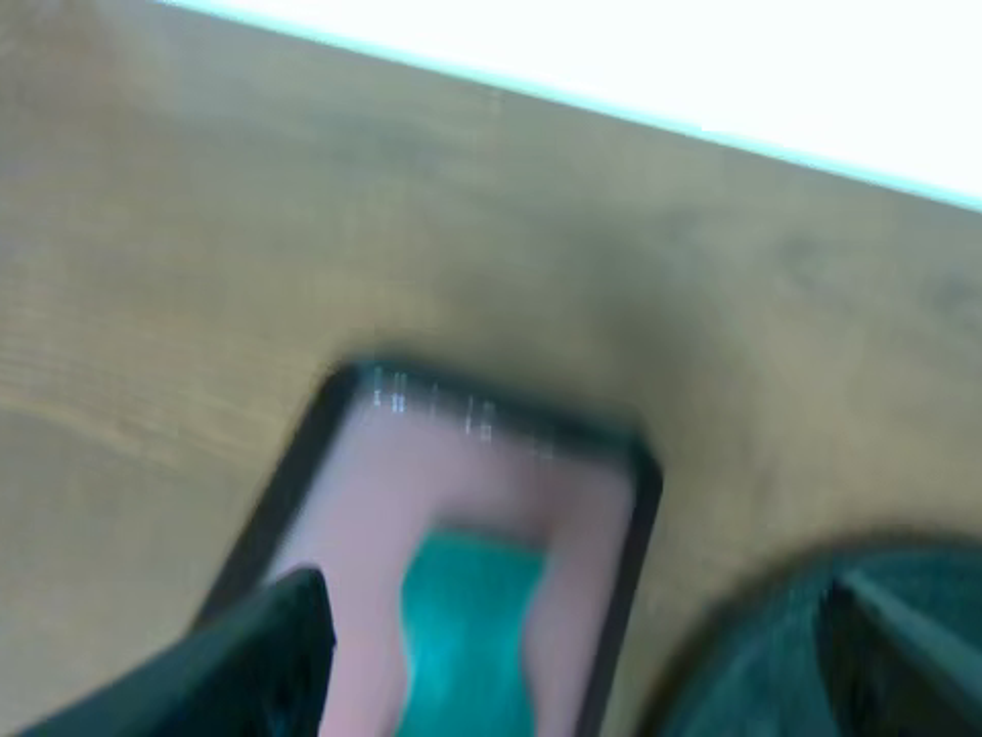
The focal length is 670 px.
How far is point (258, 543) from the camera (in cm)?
32.6
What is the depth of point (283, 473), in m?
0.334
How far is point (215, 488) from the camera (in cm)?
35.9
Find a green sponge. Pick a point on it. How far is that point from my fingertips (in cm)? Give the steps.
Where the fingertips would meet: at (569, 604), depth ≈ 9.5 cm
Green sponge: at (473, 574), depth ≈ 32.1 cm
Forward = object depth − fingertip depth = 32.1 − 9.5 = 22.6 cm
Right of the fingertips ≈ -4.9 cm
Down from the fingertips ≈ 6.5 cm
Total distance = √(forward² + right² + down²) = √(22.6² + (-4.9)² + 6.5²) = 24.0 cm
